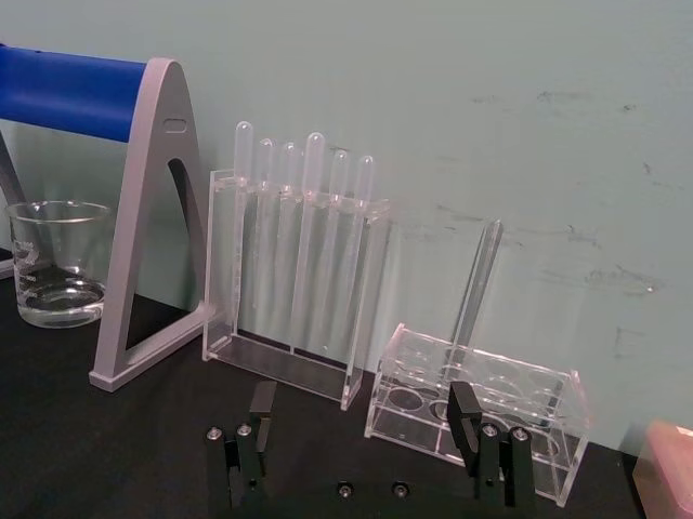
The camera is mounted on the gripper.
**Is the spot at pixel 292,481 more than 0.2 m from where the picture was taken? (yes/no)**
yes

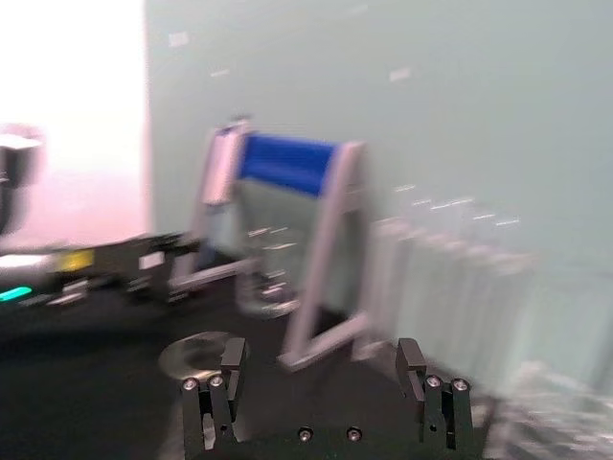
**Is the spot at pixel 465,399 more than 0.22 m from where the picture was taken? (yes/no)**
no

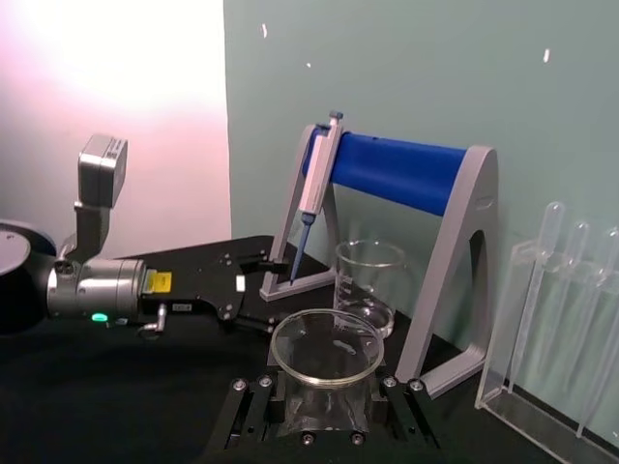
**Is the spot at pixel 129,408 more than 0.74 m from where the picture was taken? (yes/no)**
no

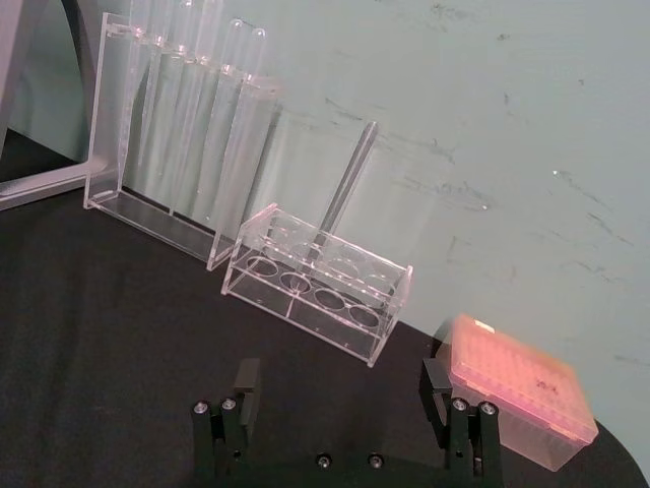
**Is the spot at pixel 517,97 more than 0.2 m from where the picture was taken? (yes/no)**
yes

